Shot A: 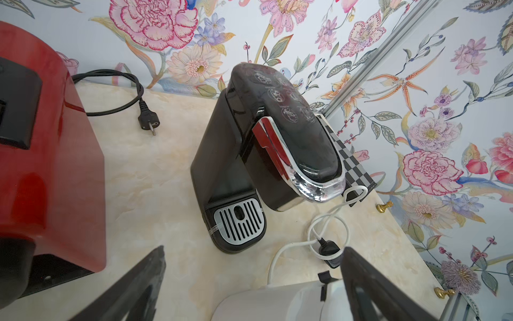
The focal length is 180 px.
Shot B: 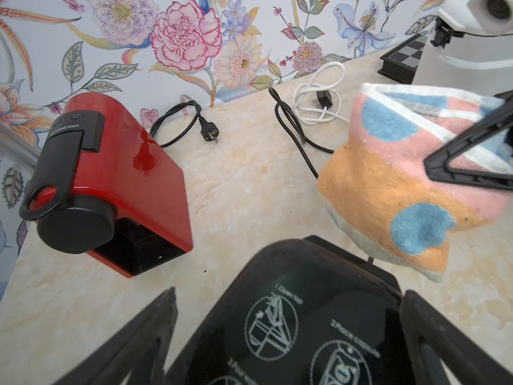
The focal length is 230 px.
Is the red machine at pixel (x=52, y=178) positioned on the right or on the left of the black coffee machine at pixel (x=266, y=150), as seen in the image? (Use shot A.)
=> Left.
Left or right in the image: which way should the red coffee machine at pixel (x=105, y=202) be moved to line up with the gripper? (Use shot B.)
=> Right.
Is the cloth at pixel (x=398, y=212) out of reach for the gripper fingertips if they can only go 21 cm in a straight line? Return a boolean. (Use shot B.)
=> False
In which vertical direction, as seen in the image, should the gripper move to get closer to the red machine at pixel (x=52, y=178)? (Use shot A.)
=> Up.
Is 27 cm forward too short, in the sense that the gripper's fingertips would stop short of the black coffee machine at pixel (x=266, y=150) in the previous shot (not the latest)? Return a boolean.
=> False
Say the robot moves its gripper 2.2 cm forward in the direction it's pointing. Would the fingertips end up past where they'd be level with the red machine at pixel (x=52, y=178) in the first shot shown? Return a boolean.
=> False
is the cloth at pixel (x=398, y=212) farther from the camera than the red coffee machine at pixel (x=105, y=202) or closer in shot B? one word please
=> Closer.
